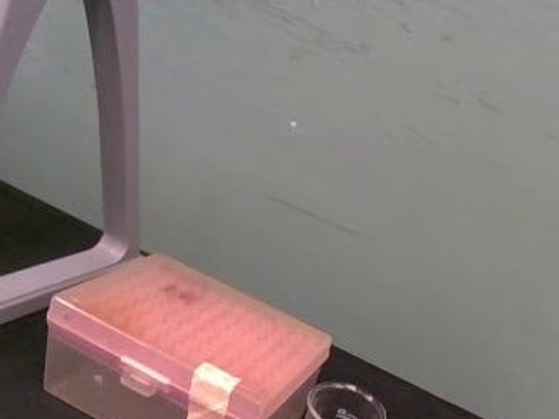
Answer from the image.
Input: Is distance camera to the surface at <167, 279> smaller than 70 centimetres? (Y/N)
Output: Y.
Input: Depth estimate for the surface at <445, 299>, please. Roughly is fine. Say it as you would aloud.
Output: Sixty-nine centimetres.
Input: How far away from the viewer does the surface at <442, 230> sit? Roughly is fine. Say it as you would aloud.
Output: Sixty-seven centimetres.
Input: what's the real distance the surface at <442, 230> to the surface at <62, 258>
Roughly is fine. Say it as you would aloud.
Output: Thirty-nine centimetres.
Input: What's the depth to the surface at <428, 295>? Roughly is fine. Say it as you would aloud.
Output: Seventy centimetres.
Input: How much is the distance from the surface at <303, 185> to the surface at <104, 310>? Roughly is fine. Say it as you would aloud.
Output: Forty-four centimetres.
